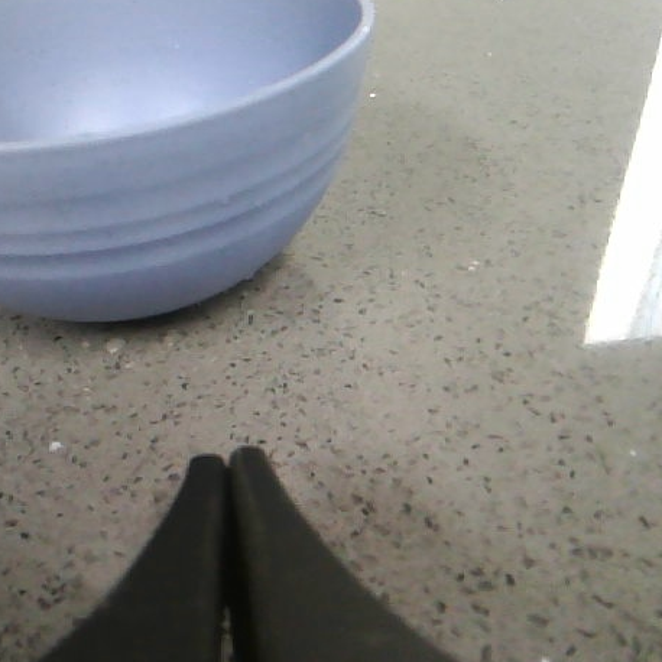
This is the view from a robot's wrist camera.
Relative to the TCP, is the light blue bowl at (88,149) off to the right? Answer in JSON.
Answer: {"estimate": false}
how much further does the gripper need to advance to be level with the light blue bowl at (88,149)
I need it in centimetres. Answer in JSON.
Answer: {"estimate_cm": 3.7}
